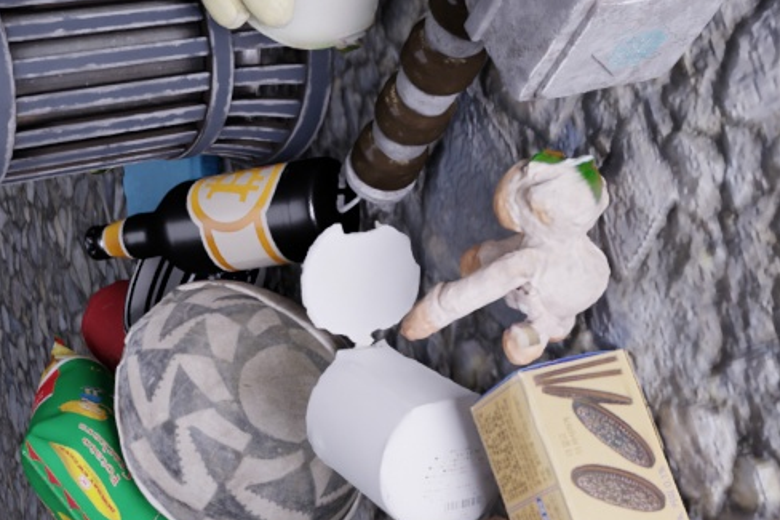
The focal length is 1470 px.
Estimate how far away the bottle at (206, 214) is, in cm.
89.2
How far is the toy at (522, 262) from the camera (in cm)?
65.7
